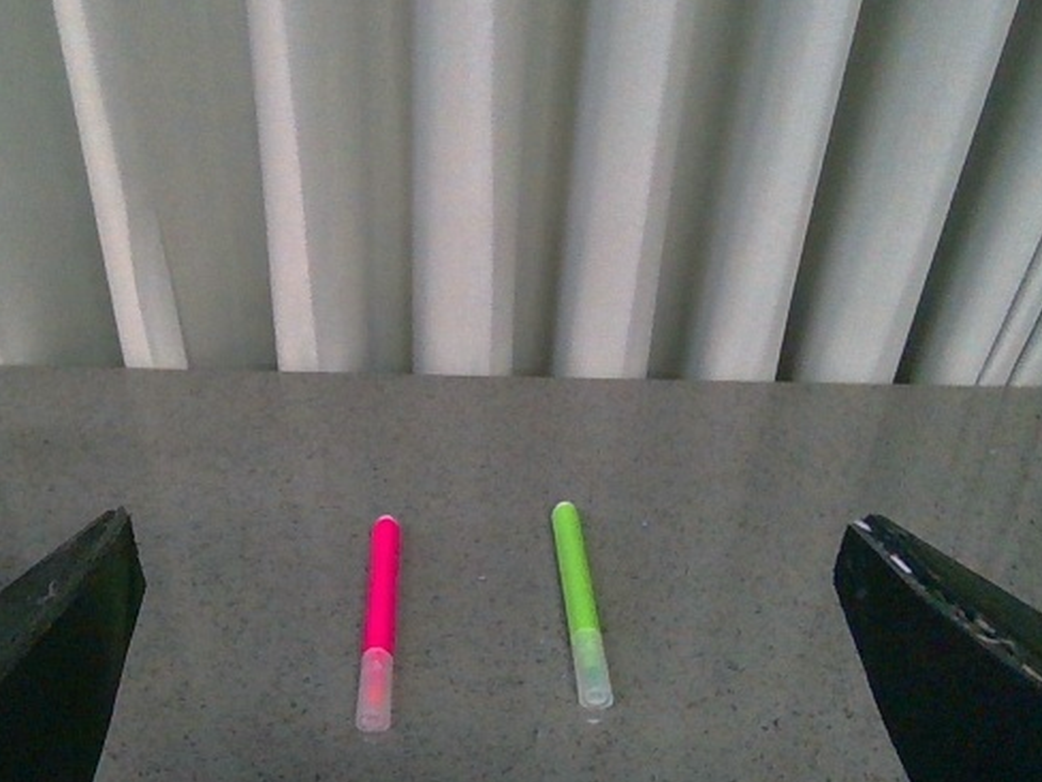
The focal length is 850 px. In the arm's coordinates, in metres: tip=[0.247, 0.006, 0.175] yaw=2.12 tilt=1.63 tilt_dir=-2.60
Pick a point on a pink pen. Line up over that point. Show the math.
Pink pen: at (381, 595)
Going straight down, the gripper lands: below the image
Offset right in the image ≈ -0.027 m
Offset up in the image ≈ 0.251 m
Image right, in the arm's axes = (cos(yaw), sin(yaw)) = (cos(2.12), sin(2.12)) = (-0.522, 0.853)
Image up, in the arm's axes = (-sin(yaw), cos(yaw)) = (-0.853, -0.522)
Move = offset right × image right + offset up × image up = -0.027 × (-0.522, 0.853) + 0.251 × (-0.853, -0.522) = (-0.200, -0.154) m
Target = tip + move = (0.247, 0.006) + (-0.200, -0.154) = (0.047, -0.148) m
Length of the move = √((-0.200)² + (-0.154)²) = 0.252 m
Already lined up (within 0.02 m)? 0.252 ≥ 0.02, so no
